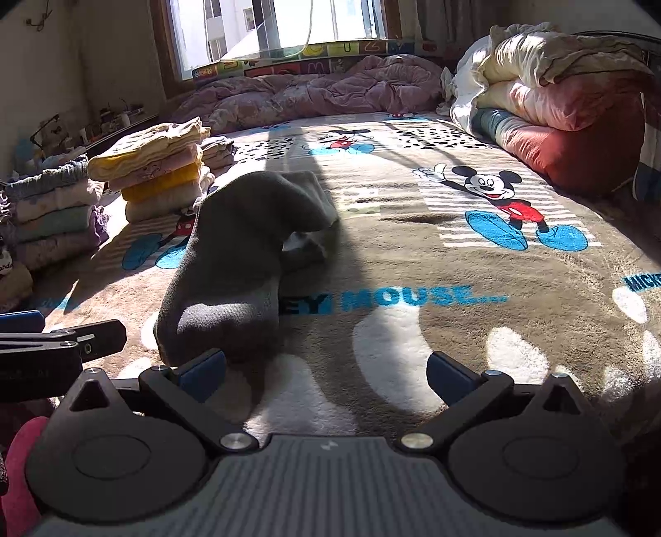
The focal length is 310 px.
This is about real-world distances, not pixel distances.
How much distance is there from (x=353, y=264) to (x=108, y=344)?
306mm

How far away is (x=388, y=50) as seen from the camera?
142.1cm

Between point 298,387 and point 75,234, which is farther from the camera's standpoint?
point 75,234

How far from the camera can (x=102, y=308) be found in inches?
14.83

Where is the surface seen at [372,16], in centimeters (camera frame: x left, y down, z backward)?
(-28.5, -162.1, -136.2)

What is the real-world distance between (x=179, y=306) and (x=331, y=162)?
0.57 m

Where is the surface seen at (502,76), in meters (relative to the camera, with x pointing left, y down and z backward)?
(-0.558, -0.646, -0.699)

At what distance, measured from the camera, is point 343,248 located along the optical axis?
42.7 cm

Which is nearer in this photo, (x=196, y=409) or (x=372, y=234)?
(x=196, y=409)

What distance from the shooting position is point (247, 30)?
1406 mm

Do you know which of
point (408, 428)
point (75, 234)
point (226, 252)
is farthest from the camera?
point (75, 234)

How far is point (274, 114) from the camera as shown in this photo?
1.39 meters

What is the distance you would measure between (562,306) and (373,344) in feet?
0.76

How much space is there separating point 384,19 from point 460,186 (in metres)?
1.57

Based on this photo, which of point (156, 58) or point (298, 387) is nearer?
point (298, 387)

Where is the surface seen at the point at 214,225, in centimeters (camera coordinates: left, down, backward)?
(12.6, -6.1, -32.9)

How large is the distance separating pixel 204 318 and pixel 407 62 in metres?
1.67

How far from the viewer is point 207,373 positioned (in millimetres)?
111

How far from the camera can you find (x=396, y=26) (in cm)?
134.3

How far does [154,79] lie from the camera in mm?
1522

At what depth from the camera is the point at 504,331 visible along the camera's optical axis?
27.7 cm

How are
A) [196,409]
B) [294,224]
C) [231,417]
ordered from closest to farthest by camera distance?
[196,409] < [231,417] < [294,224]

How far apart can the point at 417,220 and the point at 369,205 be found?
0.316 ft
